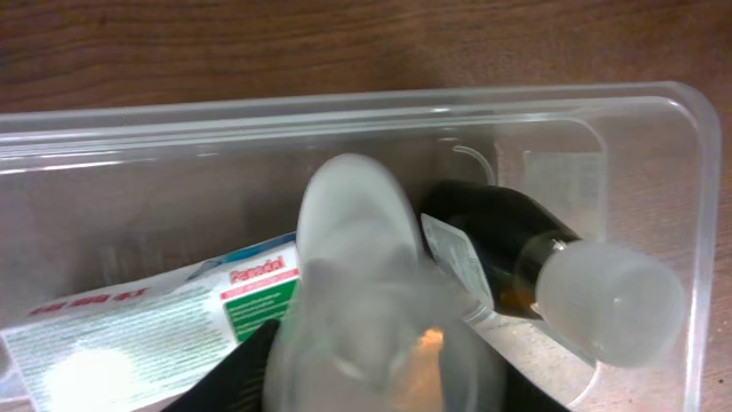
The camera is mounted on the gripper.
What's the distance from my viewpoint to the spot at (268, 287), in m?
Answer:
0.158 meters
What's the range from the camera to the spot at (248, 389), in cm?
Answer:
6.8 centimeters
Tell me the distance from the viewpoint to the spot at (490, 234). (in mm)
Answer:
134 millimeters
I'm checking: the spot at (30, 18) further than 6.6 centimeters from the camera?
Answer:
Yes
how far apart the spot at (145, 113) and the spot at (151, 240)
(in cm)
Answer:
6.1 centimeters
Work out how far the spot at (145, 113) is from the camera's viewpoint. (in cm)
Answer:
17.3 centimeters
